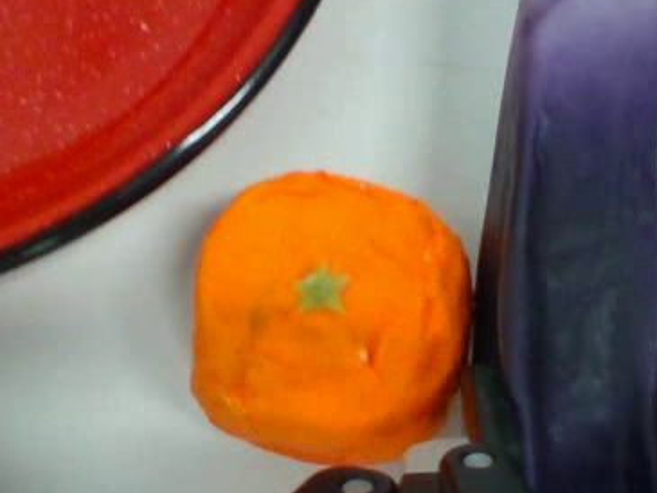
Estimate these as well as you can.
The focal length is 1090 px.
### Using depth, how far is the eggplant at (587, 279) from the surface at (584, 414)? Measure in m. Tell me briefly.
roughly 0.023 m

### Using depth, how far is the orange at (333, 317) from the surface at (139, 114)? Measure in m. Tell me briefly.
roughly 0.076 m

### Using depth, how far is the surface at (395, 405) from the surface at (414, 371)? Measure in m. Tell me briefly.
roughly 0.007 m

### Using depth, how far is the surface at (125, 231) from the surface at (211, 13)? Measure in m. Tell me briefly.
roughly 0.053 m

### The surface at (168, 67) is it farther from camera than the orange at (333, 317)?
Yes

